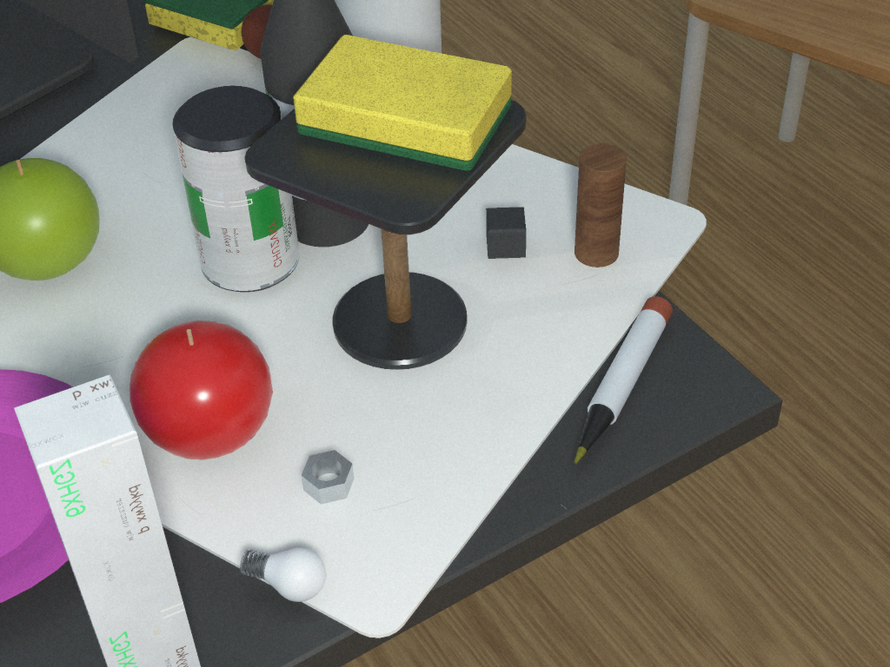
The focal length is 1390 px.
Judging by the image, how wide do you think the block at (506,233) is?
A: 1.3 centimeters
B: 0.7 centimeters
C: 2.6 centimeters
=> C
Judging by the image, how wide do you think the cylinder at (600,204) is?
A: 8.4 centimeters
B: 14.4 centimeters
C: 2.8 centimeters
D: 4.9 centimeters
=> C
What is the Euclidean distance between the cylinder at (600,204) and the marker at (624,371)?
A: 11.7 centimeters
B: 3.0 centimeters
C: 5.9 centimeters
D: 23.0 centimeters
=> A
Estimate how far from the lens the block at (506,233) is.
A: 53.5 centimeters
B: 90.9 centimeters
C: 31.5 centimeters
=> B
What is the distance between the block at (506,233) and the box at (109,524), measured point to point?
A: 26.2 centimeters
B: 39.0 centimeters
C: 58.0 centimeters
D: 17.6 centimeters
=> B
